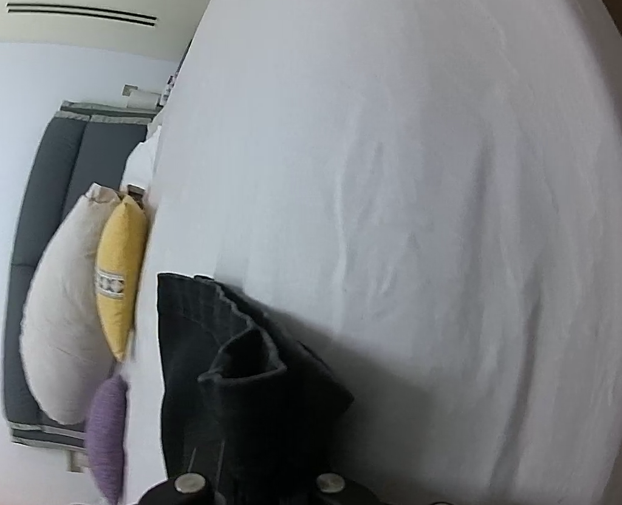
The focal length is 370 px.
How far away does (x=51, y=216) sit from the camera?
1737 mm

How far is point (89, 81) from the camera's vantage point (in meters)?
1.979

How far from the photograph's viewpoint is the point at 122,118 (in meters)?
1.958

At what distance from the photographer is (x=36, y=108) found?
177.7 centimetres

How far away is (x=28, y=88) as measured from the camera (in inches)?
69.15

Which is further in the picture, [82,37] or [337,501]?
[82,37]

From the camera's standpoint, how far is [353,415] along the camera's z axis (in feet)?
0.361

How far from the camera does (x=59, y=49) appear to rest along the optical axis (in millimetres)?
1884

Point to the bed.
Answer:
(435, 233)

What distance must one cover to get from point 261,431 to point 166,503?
0.027 metres

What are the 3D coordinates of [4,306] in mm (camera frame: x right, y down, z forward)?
(-1747, 252, 1579)

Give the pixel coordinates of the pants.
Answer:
(235, 379)

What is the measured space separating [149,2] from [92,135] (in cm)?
107.0

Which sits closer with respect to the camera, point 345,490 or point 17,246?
point 345,490

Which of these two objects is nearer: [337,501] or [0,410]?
[337,501]

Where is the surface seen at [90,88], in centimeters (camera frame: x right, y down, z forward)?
(-138.5, -116.0, 197.5)

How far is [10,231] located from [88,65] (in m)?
1.263

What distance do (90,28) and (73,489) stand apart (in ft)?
10.360

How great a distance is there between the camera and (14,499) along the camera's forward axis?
1364 mm
